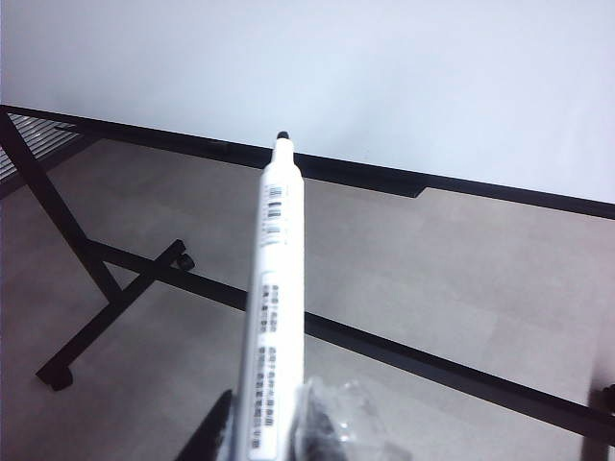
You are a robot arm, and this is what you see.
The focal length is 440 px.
Q1. Say the depth of pixel (543, 325).
A: 110.1 centimetres B: 185.2 centimetres
A1. A: 110.1 centimetres

Q2. State how much farther from the camera pixel (594, 226) is than pixel (456, 327).
A: 18.8 centimetres B: 34.7 centimetres
A2. A: 18.8 centimetres

Q3. How far does the camera sit from pixel (95, 419)?
A: 107.4 centimetres B: 190.6 centimetres
A3. A: 107.4 centimetres

Q4. What's the distance from my viewpoint to pixel (350, 249)?
A: 427.9 centimetres B: 142.2 centimetres C: 246.7 centimetres D: 82.0 centimetres
A4. B: 142.2 centimetres

Q5. Do you think pixel (520, 406) or pixel (514, 168) is closer to the camera?
A: pixel (514, 168) B: pixel (520, 406)
A5. A: pixel (514, 168)

